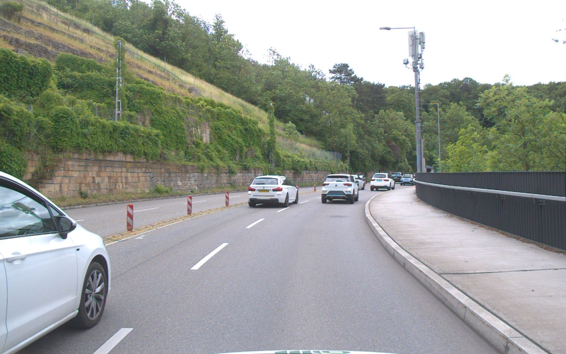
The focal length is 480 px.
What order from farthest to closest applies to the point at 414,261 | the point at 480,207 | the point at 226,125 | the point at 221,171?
the point at 226,125 > the point at 221,171 > the point at 480,207 > the point at 414,261

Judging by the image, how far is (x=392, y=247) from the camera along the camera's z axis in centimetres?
963

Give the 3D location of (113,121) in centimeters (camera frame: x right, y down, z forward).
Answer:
(-1129, -329, 3089)

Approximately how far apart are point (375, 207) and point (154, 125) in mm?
19783

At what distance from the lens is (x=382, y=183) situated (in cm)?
4414

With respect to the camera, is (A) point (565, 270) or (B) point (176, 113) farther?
(B) point (176, 113)

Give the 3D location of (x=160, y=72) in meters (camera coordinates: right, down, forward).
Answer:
(-14.34, -10.86, 53.54)

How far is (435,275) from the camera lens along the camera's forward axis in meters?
6.58

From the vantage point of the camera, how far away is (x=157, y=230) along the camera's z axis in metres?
13.0

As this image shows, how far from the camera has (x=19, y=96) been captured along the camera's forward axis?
22551 millimetres

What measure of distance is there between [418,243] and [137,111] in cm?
2700

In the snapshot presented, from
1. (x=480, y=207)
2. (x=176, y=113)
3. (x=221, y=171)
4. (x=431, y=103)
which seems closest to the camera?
(x=480, y=207)

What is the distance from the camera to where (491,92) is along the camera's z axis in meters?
14.8

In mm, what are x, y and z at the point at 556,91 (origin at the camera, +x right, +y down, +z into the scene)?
(6501, -1900, 11518)

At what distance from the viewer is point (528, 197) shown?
31.2 feet

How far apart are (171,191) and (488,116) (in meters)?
21.2

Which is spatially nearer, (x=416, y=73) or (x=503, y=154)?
(x=503, y=154)

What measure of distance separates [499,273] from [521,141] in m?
8.30

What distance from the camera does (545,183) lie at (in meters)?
8.80

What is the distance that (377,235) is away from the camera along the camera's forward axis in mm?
12308

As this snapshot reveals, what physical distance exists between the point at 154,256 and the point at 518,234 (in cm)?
734

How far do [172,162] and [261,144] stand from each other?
2216cm
